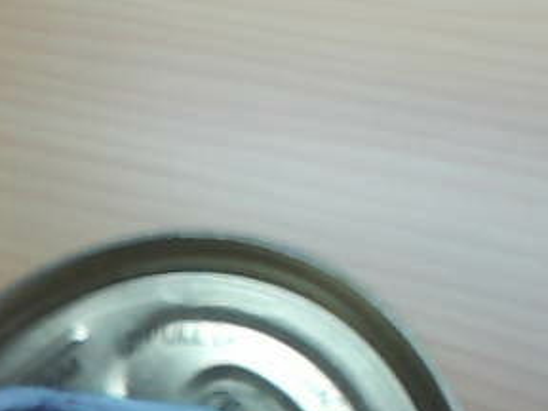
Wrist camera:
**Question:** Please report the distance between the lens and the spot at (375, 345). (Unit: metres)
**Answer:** 0.093 metres

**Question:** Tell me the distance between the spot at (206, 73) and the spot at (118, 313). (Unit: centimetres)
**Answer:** 7.3 centimetres

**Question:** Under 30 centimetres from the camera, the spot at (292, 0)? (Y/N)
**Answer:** Y

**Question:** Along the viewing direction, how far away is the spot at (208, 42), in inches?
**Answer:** 6.3 inches

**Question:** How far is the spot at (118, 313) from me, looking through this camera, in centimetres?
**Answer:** 9.2 centimetres

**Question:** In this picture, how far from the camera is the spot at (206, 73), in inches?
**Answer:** 6.1 inches

